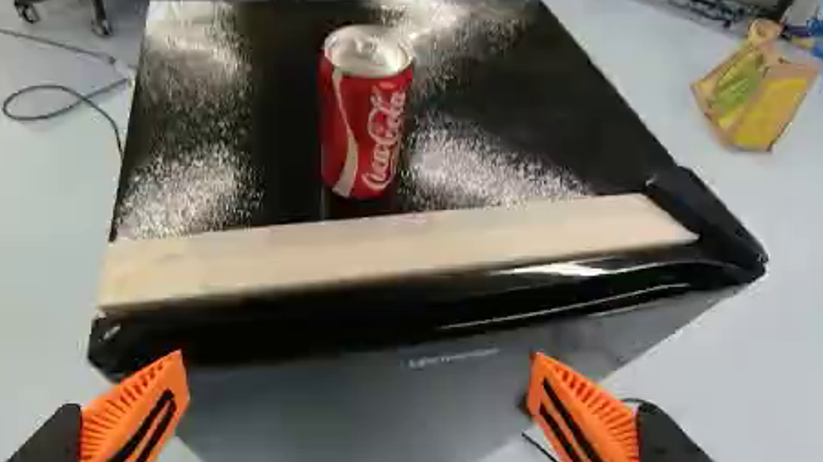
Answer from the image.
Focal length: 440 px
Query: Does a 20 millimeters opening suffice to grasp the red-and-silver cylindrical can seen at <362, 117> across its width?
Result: No
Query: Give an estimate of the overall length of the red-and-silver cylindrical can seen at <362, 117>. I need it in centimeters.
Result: It measures roughly 11.5 centimeters.
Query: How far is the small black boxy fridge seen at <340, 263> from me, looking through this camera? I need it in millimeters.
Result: Close to 299 millimeters.
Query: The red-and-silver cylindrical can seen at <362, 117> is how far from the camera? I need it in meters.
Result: 0.274 meters.
